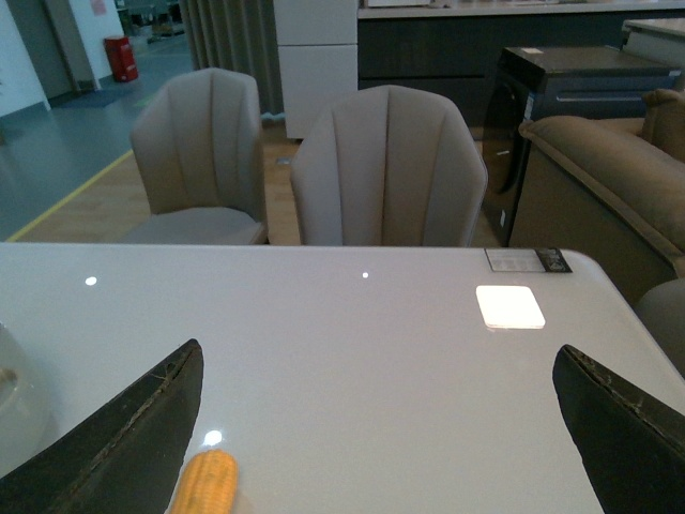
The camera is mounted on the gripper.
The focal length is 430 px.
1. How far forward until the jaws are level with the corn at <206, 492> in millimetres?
141
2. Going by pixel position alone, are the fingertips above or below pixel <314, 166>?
below
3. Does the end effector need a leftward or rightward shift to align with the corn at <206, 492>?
left
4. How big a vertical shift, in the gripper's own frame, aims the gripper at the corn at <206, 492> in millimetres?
down 287
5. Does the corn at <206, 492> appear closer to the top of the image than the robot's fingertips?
no
